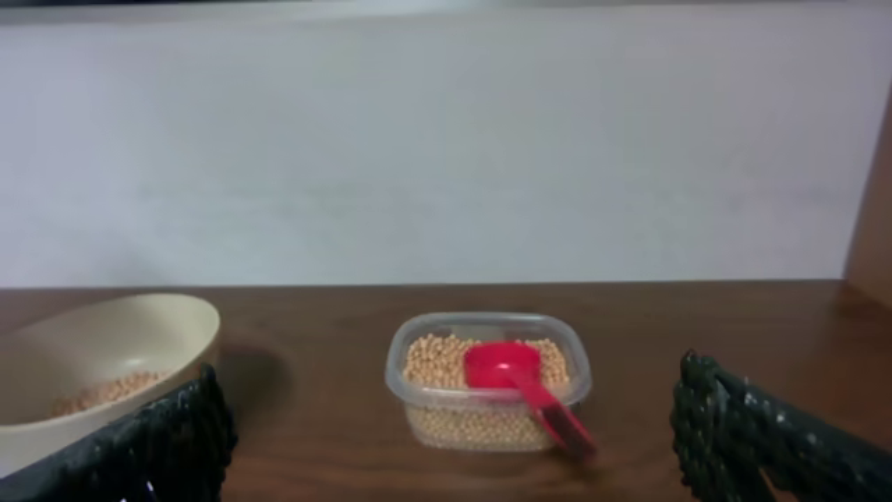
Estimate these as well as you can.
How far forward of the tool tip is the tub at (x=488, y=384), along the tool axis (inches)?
8.1in
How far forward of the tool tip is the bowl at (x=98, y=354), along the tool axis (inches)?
9.5in
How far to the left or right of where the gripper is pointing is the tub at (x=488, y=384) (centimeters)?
right: 3.5cm
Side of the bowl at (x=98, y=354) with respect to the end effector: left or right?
left
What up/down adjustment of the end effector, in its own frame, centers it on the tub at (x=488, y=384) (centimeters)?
down: 17.0cm
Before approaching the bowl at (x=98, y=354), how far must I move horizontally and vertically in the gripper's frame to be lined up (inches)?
left: 11.8in, then down: 6.9in
